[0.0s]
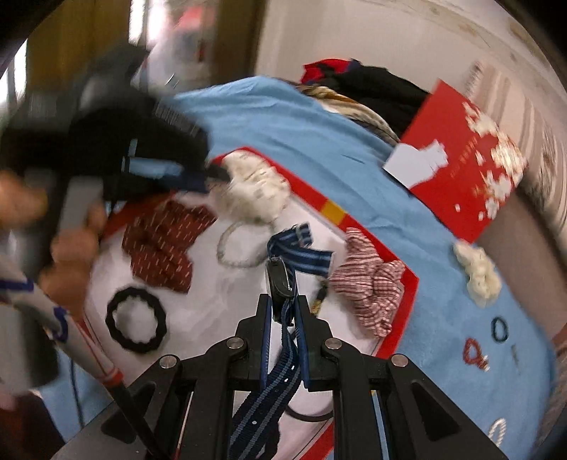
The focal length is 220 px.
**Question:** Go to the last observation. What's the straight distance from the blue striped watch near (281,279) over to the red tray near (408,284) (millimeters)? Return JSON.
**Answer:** {"result_mm": 161}

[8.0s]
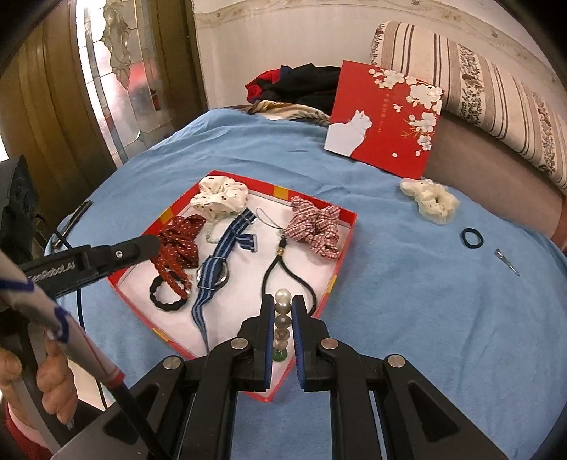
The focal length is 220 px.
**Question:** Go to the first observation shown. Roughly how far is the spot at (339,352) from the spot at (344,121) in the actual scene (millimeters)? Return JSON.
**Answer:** {"result_mm": 494}

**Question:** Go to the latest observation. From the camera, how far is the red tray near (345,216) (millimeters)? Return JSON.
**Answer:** {"result_mm": 305}

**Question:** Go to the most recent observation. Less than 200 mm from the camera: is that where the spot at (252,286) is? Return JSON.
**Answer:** {"result": false}

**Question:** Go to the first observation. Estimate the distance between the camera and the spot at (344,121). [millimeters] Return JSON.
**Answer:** {"result_mm": 425}

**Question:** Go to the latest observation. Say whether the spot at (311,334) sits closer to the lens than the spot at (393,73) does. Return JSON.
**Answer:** {"result": true}

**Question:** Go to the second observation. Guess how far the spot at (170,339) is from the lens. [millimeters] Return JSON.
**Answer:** {"result_mm": 195}

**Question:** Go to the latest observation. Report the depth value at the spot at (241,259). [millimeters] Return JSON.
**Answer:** {"result_mm": 278}

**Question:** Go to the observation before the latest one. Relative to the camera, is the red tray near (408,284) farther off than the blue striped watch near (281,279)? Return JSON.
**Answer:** {"result": true}

